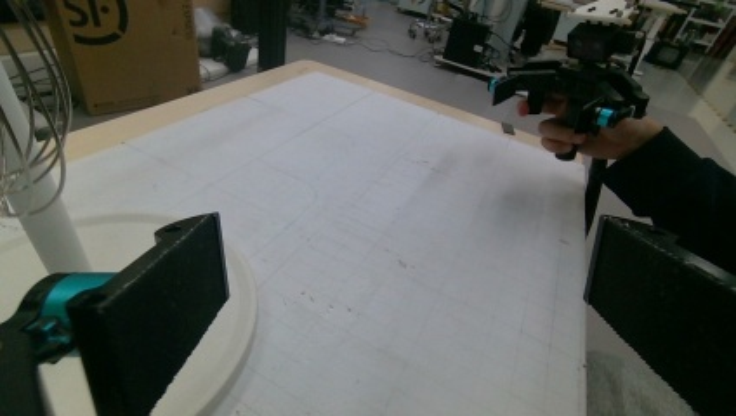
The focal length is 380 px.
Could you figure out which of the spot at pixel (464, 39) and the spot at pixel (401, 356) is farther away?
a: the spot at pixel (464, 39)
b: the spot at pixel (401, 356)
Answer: a
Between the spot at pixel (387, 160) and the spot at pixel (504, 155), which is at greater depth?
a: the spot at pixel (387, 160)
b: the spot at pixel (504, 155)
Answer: b
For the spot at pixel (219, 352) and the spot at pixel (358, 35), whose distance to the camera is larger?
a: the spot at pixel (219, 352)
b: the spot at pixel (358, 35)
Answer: b
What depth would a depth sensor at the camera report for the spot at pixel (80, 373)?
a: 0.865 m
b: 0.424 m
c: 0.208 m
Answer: c
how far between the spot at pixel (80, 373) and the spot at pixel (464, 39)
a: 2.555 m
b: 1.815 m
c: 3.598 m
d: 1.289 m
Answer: c
